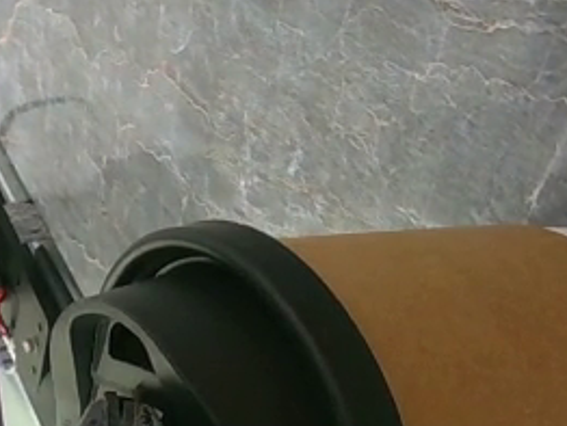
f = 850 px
From the lens, pixel (552, 388) is about 14.0 cm away.
The 3D distance between pixel (124, 388) and pixel (271, 44) comes to 16.9 cm.
From where the picture was taken, pixel (271, 44) is about 28.1 cm away.
Taking depth into account, pixel (63, 215) and pixel (388, 46) are 26.7 cm apart.
Along the camera's viewing axis, pixel (388, 46) is 23.8 cm out.
Pixel (63, 215) sits 45.6 cm from the camera.
From the viewpoint of this photo, pixel (124, 388) is 13.4 cm away.
